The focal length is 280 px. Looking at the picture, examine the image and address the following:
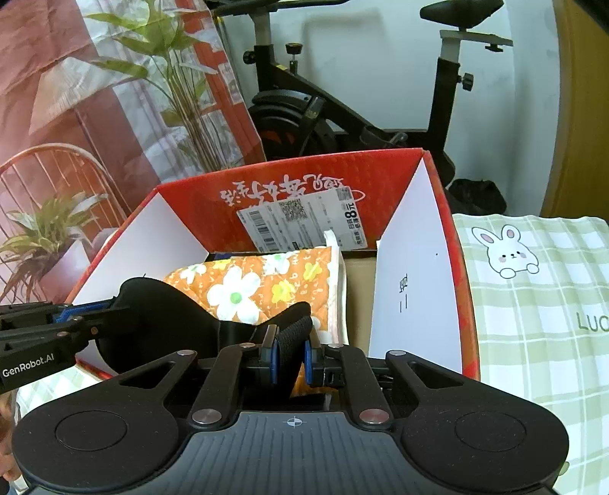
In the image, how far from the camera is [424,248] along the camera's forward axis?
0.561 ft

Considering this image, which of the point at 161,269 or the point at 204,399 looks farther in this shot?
the point at 161,269

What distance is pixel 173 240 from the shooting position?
0.326 meters

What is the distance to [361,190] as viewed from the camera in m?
0.250

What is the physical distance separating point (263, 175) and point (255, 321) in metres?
0.138

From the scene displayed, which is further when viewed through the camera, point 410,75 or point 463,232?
point 410,75

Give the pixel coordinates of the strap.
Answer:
(289, 335)

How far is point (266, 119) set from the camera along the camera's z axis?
90.8 cm

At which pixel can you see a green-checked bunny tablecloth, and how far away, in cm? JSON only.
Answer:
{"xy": [533, 304], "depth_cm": 20.5}

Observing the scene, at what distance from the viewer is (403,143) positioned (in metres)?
0.593

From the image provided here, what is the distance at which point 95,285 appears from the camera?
0.229 metres

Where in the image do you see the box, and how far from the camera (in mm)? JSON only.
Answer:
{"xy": [418, 236], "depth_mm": 185}

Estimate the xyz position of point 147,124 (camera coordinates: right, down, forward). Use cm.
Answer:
(-35.7, -35.1, 57.5)

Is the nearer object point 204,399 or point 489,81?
point 204,399

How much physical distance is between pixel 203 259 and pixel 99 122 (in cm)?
45.6

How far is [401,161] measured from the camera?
0.220 m

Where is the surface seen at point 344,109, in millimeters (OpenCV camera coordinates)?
(165, -492, 786)

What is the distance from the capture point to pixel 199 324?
0.204 metres

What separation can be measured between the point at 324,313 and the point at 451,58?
74.8cm

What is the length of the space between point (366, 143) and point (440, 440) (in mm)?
705
